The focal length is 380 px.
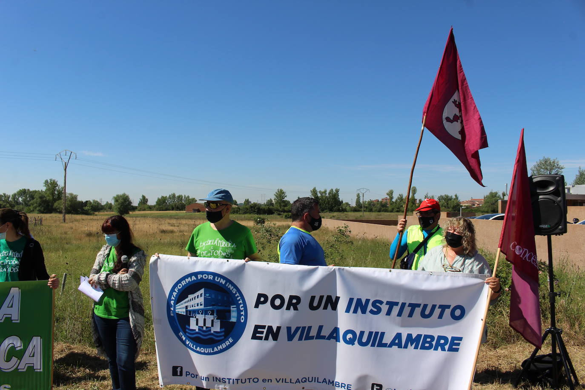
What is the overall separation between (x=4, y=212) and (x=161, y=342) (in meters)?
2.14

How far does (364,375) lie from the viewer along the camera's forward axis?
3.15 meters

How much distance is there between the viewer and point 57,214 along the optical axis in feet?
261

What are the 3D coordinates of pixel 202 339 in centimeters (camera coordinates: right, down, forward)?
(-81, 129, 340)

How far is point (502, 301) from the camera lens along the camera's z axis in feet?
20.0

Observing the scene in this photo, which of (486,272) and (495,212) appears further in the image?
(495,212)

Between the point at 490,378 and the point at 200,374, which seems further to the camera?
the point at 490,378

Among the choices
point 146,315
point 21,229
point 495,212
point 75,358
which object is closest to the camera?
point 21,229

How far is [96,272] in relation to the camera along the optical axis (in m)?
3.59

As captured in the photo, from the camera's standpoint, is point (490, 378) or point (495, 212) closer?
point (490, 378)

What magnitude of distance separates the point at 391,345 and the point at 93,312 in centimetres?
277

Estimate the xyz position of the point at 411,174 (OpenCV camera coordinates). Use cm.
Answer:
(130, -22, 415)

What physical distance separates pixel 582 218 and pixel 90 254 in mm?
23783

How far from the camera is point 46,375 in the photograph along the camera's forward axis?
3549 millimetres

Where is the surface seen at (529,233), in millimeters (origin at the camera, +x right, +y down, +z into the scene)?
(2235, 363, 3592)

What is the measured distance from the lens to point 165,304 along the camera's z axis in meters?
3.49

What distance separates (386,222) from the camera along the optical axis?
40.2m

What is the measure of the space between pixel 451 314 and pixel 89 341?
493 centimetres

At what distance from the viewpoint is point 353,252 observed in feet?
42.9

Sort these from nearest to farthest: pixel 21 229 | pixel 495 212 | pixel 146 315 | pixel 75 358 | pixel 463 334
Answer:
1. pixel 463 334
2. pixel 21 229
3. pixel 75 358
4. pixel 146 315
5. pixel 495 212

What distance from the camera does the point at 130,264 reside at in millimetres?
3482

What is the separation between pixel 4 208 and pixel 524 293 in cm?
527

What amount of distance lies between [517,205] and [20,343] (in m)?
4.84
